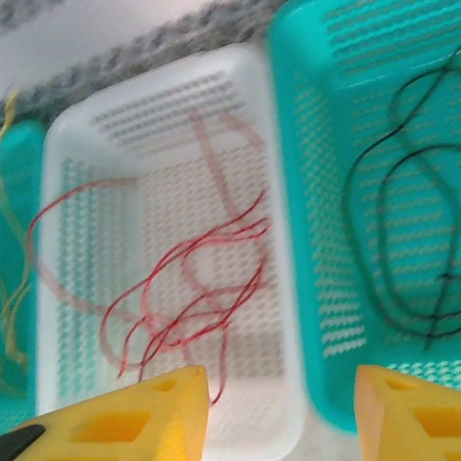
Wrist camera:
Would the centre of the photo get closer to the teal basket near column 343, row 54 if the teal basket near column 343, row 54 were nudged slightly leftward? yes
To turn away from the white basket near column 104, row 239, should the wrist camera pan right or left? right
